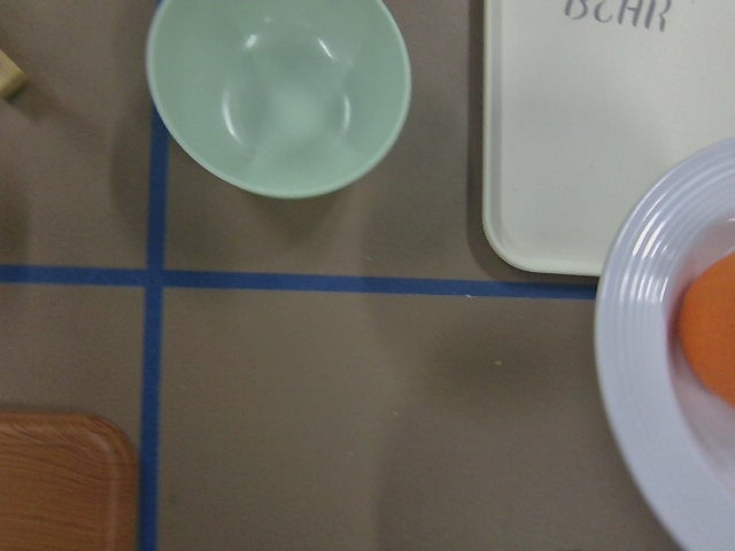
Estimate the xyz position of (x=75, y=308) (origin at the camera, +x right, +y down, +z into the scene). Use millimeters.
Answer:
(-166, 17, 303)

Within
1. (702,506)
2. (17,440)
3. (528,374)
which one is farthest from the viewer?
(528,374)

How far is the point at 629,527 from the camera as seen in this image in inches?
13.26

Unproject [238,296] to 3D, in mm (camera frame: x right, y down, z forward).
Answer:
(-77, 11, 318)

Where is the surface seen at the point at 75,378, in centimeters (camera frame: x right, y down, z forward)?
(-16.4, 5.7, 29.9)

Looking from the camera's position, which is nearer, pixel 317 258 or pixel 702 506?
pixel 702 506

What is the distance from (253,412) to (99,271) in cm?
12.1

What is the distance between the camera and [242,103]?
31.8 cm

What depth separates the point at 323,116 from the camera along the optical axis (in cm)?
32.0

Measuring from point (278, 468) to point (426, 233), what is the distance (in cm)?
16.9

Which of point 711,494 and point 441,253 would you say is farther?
point 441,253

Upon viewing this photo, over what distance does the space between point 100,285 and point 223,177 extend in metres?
0.105

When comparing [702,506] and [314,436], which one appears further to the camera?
[314,436]

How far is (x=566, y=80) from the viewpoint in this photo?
36.4cm

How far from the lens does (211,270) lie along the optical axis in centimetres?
31.7

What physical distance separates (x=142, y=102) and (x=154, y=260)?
0.313 feet

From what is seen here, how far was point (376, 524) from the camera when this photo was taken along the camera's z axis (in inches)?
12.52

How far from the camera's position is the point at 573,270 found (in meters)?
0.341

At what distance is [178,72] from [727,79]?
0.379m

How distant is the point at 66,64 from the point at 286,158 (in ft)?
0.464

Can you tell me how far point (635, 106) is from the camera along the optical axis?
37.1 centimetres

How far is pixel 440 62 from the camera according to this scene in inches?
13.82

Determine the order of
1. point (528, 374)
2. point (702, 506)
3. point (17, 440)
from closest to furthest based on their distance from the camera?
point (702, 506), point (17, 440), point (528, 374)
